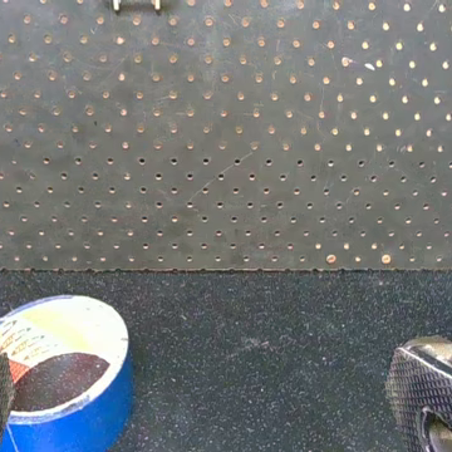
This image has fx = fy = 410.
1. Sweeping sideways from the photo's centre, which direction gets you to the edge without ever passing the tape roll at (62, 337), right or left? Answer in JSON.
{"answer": "right"}
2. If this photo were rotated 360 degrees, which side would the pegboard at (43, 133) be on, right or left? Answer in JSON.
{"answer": "left"}
